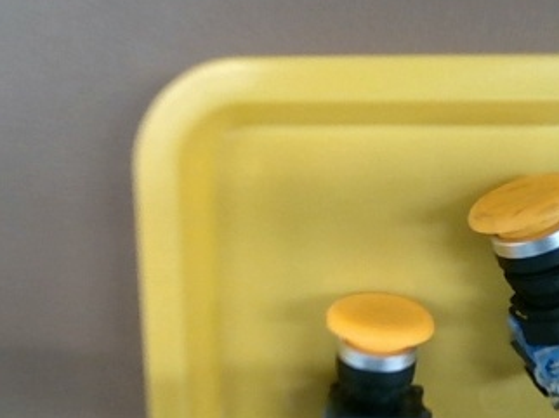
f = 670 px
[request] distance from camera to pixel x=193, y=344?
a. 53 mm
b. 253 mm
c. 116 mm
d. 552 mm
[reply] b.
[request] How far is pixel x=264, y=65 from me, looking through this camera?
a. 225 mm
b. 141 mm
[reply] a.
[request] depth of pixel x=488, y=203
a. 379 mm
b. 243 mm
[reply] b.
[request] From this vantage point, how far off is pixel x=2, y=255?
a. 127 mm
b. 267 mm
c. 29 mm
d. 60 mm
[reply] b.
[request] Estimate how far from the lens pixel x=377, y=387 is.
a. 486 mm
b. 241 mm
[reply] b.
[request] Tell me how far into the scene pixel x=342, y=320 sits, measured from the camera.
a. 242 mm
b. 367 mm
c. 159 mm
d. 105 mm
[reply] a.
